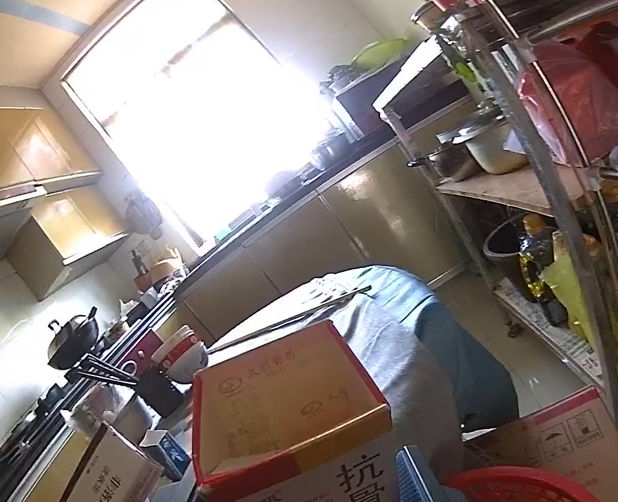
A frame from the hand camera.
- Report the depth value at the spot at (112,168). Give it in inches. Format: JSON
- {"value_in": 90.3}
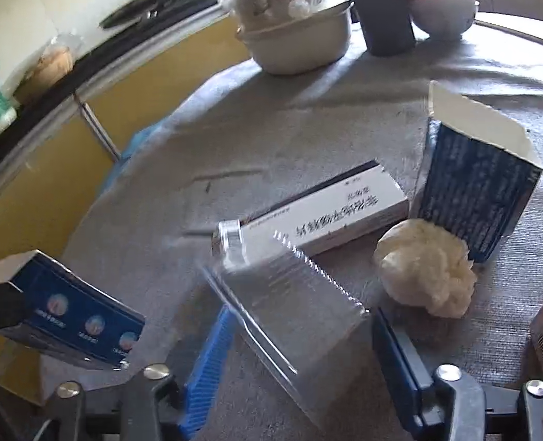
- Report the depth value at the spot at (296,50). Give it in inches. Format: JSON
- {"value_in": 14.8}
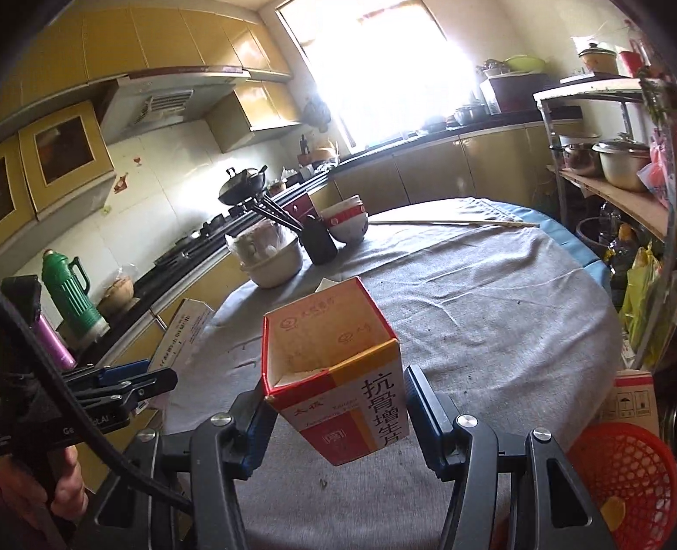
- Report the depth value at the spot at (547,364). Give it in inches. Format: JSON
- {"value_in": 7.3}
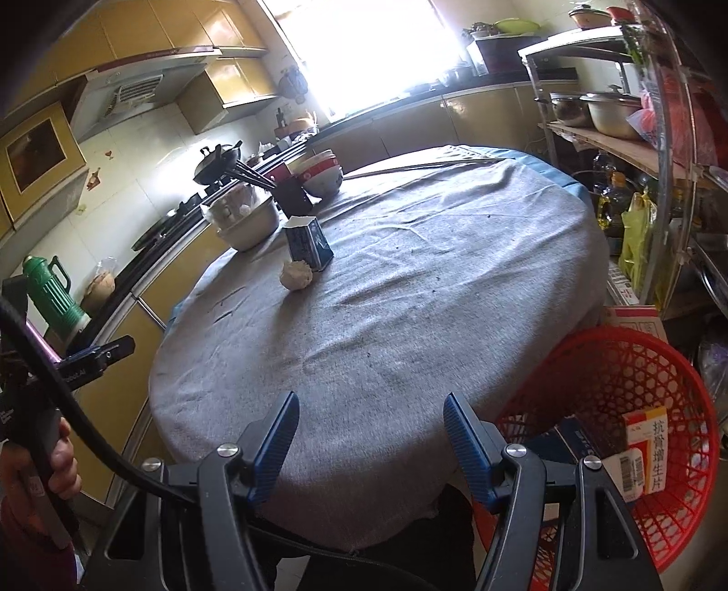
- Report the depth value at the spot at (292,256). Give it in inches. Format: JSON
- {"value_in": 14.9}
